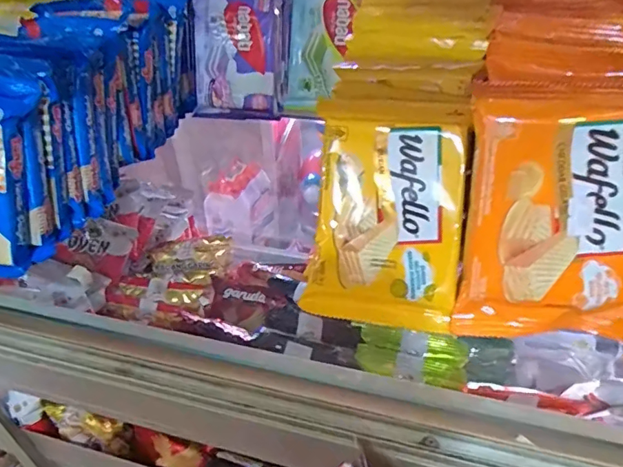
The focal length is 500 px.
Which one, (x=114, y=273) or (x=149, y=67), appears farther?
(x=114, y=273)

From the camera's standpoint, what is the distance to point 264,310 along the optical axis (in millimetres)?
569

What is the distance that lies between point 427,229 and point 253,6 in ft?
1.079

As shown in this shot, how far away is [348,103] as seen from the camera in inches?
12.91

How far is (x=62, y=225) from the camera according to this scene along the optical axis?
389 millimetres

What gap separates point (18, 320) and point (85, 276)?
5.4 cm

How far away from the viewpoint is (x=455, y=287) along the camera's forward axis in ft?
0.993

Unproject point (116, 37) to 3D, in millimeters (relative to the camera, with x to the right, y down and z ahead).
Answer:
(-163, -164, 411)

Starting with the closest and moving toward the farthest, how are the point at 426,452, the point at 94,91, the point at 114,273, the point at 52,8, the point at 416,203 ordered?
the point at 426,452 < the point at 416,203 < the point at 94,91 < the point at 52,8 < the point at 114,273

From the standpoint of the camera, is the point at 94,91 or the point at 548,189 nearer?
the point at 548,189

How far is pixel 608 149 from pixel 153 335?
279mm

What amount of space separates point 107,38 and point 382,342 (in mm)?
376

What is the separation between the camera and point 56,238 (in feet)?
1.270

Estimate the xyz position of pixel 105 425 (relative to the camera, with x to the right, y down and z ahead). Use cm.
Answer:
(-19.7, 18.4, 47.0)

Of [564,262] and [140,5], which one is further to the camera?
[140,5]

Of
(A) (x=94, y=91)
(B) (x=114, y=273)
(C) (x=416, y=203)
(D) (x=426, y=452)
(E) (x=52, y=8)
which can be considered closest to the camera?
(D) (x=426, y=452)

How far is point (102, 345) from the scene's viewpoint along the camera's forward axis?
312mm

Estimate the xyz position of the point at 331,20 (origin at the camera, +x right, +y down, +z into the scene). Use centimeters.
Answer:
(2.0, -22.1, 51.6)

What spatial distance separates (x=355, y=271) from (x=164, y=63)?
305 mm

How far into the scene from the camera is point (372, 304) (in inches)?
12.34

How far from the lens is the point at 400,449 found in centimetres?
25.5

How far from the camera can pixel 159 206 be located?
25.63 inches
